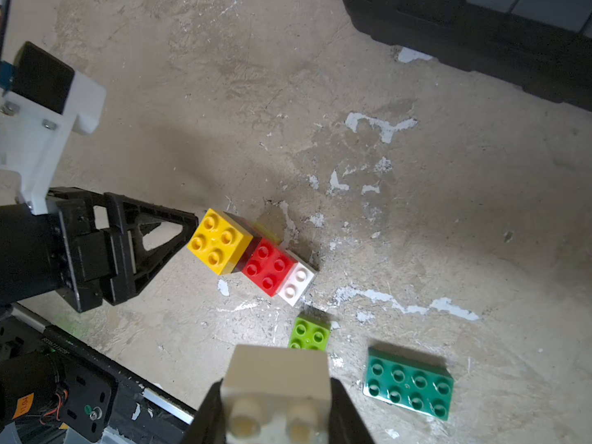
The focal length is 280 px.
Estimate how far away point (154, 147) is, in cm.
32.2
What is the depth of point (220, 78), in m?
0.30
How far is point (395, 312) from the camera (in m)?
0.24
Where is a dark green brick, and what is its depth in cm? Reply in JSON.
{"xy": [403, 382], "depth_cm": 22.0}
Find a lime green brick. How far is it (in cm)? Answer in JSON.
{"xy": [310, 334], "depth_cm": 24.5}
